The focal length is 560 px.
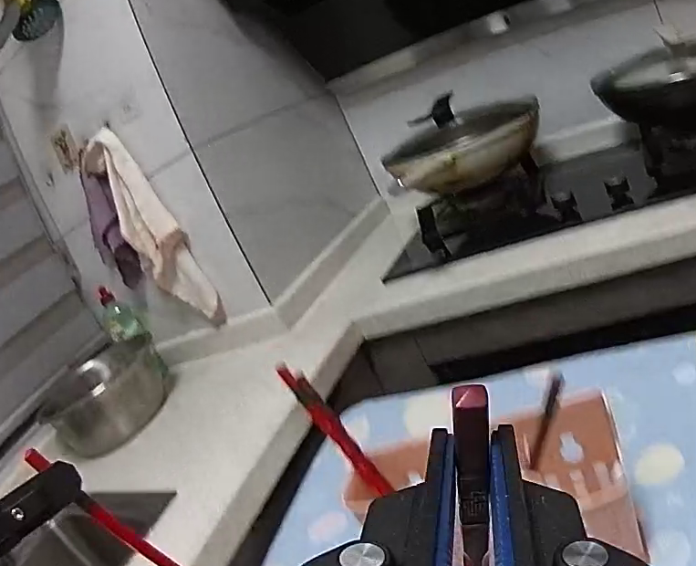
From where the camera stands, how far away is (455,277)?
863 millimetres

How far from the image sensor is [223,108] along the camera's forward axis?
0.99m

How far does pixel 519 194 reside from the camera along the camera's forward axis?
39.93 inches

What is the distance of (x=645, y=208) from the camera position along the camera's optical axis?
0.76m

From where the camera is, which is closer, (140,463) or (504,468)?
(504,468)

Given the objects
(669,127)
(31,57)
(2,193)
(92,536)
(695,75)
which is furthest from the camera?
(2,193)

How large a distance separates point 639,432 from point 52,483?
0.48 m

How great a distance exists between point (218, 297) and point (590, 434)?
0.78 meters

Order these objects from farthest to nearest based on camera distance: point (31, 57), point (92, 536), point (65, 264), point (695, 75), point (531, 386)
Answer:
point (65, 264), point (31, 57), point (92, 536), point (695, 75), point (531, 386)

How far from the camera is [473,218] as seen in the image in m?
1.04

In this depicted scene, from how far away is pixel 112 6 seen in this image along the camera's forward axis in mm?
835

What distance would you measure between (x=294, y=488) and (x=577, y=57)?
1049 millimetres

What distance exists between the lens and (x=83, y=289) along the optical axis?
3.844ft

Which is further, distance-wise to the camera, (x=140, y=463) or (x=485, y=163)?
(x=485, y=163)

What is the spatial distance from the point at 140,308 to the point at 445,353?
2.069ft

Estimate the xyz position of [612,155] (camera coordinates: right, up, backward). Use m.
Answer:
(0.537, 0.272, -1.059)

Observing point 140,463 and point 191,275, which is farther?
point 191,275

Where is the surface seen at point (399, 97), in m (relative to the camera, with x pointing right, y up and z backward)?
(0.111, 0.451, -1.323)

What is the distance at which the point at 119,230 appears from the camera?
3.170ft

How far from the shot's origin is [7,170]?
1.06 m

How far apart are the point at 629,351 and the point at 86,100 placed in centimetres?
98.3

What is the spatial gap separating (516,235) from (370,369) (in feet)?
1.07

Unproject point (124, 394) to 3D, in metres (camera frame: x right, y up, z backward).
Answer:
(-0.386, -0.180, -0.896)
